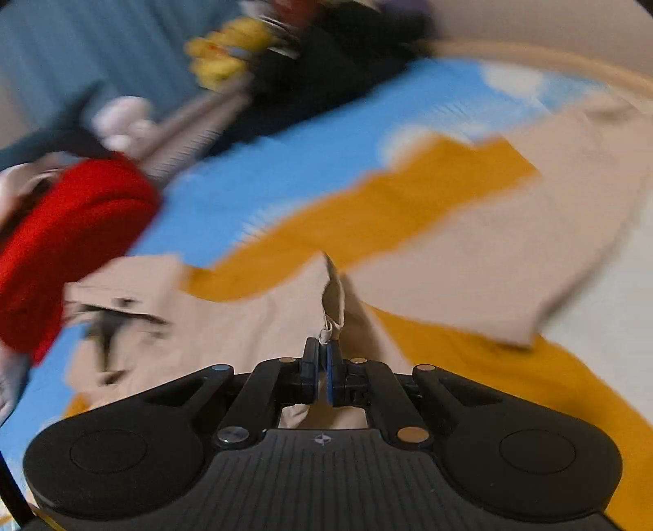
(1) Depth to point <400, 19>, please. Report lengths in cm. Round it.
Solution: I'd say 53 cm.
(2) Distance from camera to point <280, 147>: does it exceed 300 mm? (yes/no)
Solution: Yes
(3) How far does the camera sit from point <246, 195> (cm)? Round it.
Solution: Around 50 cm.
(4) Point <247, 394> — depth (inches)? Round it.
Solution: About 3 in.
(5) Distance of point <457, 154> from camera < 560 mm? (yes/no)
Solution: Yes
